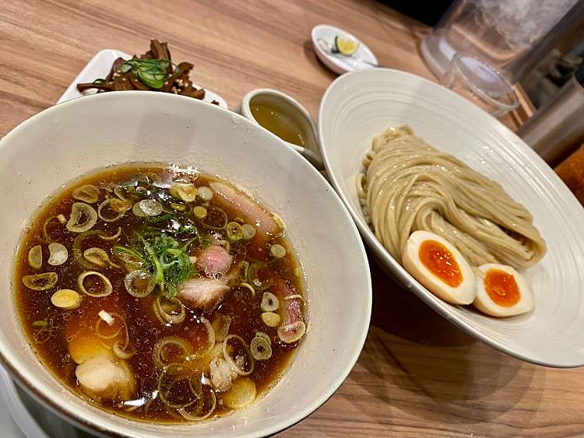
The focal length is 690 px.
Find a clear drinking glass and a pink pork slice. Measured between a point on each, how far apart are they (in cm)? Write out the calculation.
Clear drinking glass: at (480, 85), depth ≈ 72.4 cm
Pink pork slice: at (244, 208), depth ≈ 43.2 cm
Gap across the image ≈ 26.3 cm
Depth gap = 72.4 - 43.2 = 29.2 cm
Straight-line distance = √(gap across the image² + depth gap²) = √(26.3² + 29.2²) = 39.3 cm
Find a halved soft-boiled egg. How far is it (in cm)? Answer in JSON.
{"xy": [439, 268], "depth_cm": 45.0}
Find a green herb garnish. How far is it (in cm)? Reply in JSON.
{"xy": [166, 257], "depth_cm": 38.8}
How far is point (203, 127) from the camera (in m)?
0.41
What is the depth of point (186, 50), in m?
0.56
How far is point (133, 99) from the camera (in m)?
0.39
